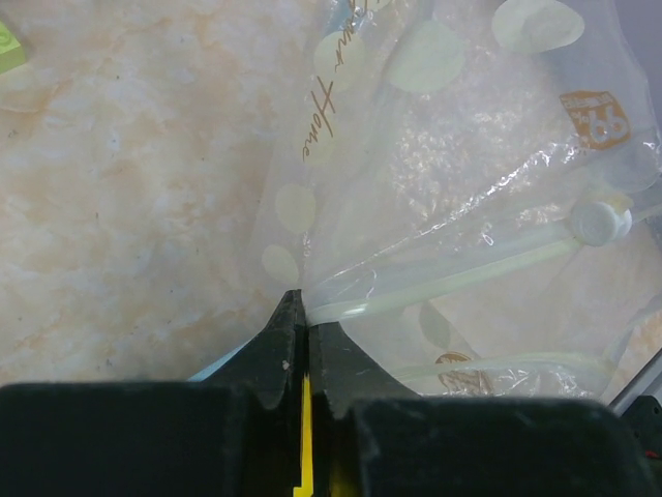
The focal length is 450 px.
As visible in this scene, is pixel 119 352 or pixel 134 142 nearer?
pixel 119 352

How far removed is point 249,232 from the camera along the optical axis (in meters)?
0.348

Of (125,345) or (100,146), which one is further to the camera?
(100,146)

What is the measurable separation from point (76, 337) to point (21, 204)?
0.321 feet

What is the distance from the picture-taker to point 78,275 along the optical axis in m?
0.292

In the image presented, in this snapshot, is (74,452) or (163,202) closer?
(74,452)

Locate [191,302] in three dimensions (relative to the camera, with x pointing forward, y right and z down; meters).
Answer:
(0.318, -0.101, 0.039)

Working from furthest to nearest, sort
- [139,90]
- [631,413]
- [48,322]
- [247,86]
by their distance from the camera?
[631,413]
[247,86]
[139,90]
[48,322]

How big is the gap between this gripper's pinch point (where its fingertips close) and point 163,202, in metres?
0.220

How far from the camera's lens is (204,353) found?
312 mm

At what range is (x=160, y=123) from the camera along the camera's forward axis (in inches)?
13.48

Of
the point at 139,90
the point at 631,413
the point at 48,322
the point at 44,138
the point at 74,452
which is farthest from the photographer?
the point at 631,413

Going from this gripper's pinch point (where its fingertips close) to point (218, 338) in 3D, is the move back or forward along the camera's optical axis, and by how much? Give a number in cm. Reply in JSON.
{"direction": "forward", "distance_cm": 17.0}

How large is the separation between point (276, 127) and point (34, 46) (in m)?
0.192

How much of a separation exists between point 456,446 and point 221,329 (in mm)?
307

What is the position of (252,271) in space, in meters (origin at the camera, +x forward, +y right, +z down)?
(0.341, -0.060, 0.018)

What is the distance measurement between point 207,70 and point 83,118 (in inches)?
4.25

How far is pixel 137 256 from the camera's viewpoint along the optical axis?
0.311 metres

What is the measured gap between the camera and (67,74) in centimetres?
32.4

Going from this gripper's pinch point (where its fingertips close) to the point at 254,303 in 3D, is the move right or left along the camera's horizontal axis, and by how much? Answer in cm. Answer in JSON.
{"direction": "left", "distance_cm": 4.9}

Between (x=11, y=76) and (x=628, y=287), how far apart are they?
0.609 meters

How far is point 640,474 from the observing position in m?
0.032

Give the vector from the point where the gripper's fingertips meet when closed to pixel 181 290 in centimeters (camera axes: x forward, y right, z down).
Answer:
(16.8, -9.9, 1.1)

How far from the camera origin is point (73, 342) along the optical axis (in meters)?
0.282

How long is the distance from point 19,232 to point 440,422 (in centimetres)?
33.3

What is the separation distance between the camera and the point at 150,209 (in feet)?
1.058

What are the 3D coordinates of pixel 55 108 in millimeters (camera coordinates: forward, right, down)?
(314, -202, -103)
